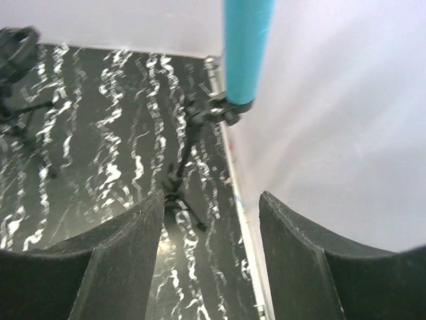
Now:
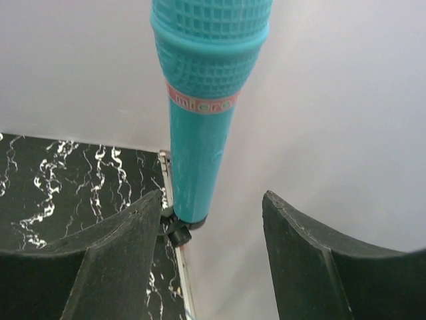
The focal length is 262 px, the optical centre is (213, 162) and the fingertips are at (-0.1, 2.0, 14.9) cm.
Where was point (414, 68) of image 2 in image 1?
out of view
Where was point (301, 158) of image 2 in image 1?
[348, 45]
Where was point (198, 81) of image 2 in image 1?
out of view
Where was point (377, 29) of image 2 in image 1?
out of view
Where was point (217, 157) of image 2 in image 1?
[262, 35]
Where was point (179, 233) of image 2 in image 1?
[230, 113]
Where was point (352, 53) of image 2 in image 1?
out of view
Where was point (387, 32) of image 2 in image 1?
out of view
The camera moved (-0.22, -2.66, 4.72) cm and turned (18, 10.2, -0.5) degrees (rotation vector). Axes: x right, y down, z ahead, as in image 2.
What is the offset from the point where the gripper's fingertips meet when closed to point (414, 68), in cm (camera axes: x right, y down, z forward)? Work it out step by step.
Match in image 1: out of view, so can't triangulate
Depth by eye ≈ 19.5 cm
Right of the camera ≈ 15.2 cm
Down from the camera ≈ -7.1 cm
Offset = (right, down, depth) - fingertips = (15.2, -7.1, 19.5) - (-0.1, 2.0, 14.9) = (15.3, -9.1, 4.6) cm
Between the fingers? no
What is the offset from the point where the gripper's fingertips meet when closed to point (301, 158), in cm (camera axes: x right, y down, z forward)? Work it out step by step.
Match in image 1: (348, 45)
Lens distortion: small, but the point shifts too little to triangulate reliably
Depth by eye ≈ 30.3 cm
Right of the camera = (x - centre x) × depth / focal length = (301 - 213) × 30.3 / 262 = 10.2 cm
Down from the camera = (y - centre y) × depth / focal length = (158 - 162) × 30.3 / 262 = -0.5 cm
Offset = (right, down, depth) - fingertips = (10.2, -0.5, 30.3) - (-0.1, 2.0, 14.9) = (10.3, -2.5, 15.4) cm
Between the fingers? no
